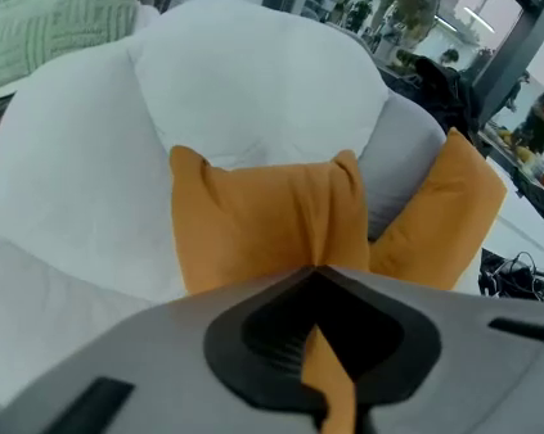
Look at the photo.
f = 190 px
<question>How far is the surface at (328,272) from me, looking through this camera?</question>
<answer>103mm.</answer>
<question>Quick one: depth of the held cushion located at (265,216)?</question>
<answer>125mm.</answer>
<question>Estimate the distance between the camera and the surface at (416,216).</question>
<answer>256mm.</answer>
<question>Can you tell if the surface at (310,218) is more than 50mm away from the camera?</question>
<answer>Yep.</answer>
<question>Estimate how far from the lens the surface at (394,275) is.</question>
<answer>256mm.</answer>
